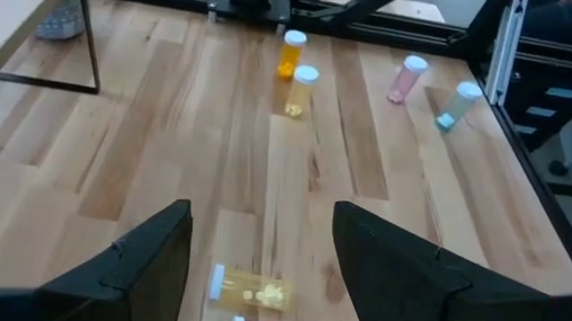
1. As pictured, are the gripper fingers to the left or the right of the pink bottle @ [416, 65]? Answer in JSON.
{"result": "left"}
2. Which way do you shift the gripper sideways to widen the gap between it and the white cap @ [305, 72]? Answer in JSON.
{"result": "left"}
3. To line up with the yellow bottle @ [295, 37], should the gripper sidestep left or right? Answer in JSON.
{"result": "right"}
4. Would advancing the gripper 80 cm along its pointing direction leave the fingertips short of the point level with the white cap @ [305, 72]? Answer in JSON.
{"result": false}
